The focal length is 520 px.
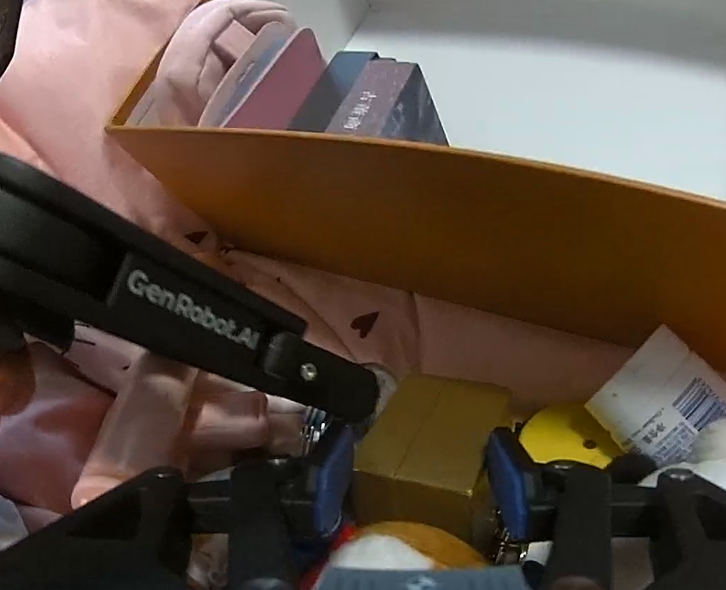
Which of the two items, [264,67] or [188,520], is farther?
[264,67]

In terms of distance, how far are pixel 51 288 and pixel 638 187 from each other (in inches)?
4.92

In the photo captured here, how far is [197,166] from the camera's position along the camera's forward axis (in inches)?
8.31

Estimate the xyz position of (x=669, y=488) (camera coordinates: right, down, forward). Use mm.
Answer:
(53, 34, 76)

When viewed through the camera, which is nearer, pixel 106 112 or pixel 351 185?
pixel 351 185

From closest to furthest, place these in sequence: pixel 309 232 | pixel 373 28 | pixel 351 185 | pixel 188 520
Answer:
pixel 188 520
pixel 351 185
pixel 309 232
pixel 373 28

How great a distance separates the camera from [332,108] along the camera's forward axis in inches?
8.54

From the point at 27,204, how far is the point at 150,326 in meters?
0.03

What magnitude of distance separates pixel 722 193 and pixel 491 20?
7.44 inches

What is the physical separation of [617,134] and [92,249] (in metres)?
0.25

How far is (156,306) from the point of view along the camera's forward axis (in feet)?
0.30

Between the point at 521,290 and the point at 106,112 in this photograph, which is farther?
the point at 106,112

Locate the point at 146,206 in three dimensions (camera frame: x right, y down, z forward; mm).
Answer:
(-120, -49, 273)

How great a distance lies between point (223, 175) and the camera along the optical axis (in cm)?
21.0

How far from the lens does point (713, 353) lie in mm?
171

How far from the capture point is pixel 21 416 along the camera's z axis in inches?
6.84

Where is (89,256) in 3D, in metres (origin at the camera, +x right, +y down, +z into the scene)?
(-0.047, -0.007, 0.082)

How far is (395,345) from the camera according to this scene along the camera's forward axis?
24.6cm

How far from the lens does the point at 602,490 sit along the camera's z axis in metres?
0.08

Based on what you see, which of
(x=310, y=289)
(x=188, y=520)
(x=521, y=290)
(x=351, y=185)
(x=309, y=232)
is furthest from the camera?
(x=310, y=289)

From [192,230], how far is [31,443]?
161 millimetres

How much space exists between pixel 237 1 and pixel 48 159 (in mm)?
135

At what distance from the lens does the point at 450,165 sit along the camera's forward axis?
0.461ft
